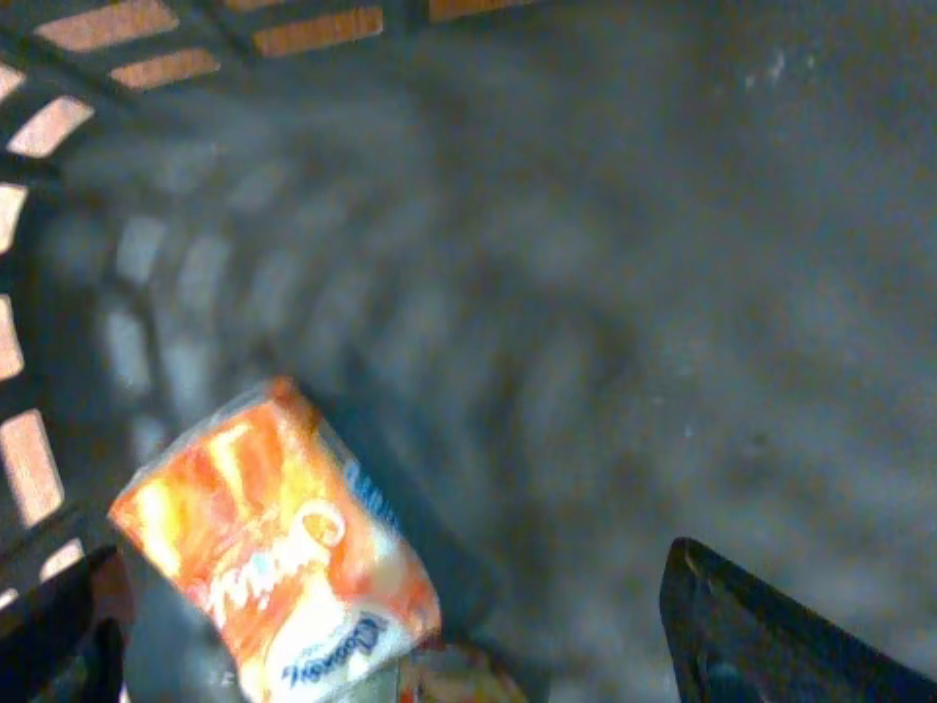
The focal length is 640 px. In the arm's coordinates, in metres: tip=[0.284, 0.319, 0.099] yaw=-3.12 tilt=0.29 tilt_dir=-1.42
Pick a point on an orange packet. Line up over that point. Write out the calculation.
Orange packet: pixel (239, 514)
Spot straight below the gripper: (409, 430)
Error right in the image ≈ -0.039 m
Error up in the image ≈ -0.014 m
Image right, in the arm's axes = (cos(yaw), sin(yaw)) = (cos(-3.12), sin(-3.12)) = (-1.000, -0.022)
Image up, in the arm's axes = (-sin(yaw), cos(yaw)) = (0.022, -1.000)
Move = error right × image right + error up × image up = -0.039 × (-1.000, -0.022) + (-0.014) × (0.022, -1.000) = (0.039, 0.015) m
Goal = tip + move = (0.284, 0.319) + (0.039, 0.015) = (0.323, 0.334) m
Distance to move = √(0.039² + 0.015²) = 0.042 m
Lined up before the move (within 0.02 m)? 0.042 ≥ 0.02, so no
